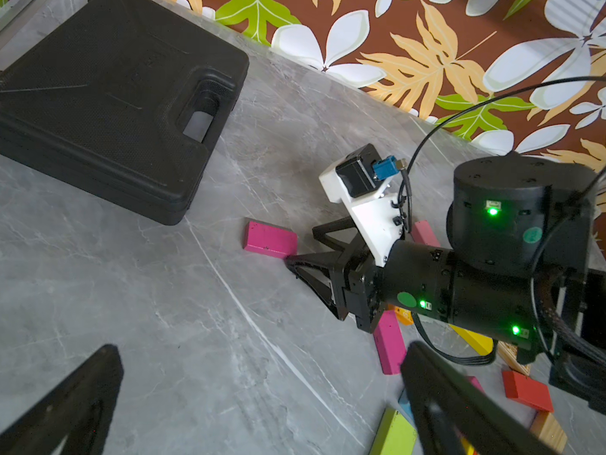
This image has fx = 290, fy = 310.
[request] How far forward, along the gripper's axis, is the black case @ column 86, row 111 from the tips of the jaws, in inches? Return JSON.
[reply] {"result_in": 7.8}
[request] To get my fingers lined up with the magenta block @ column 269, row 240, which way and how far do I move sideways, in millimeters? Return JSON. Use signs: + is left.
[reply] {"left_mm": -10}
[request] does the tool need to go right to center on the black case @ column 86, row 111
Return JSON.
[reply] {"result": false}
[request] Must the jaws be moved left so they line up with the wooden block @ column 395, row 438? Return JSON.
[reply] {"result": false}
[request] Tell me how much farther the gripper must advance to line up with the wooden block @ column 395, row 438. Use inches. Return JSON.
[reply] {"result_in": 3.4}
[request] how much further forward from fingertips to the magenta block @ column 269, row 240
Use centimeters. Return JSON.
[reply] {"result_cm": 20.6}
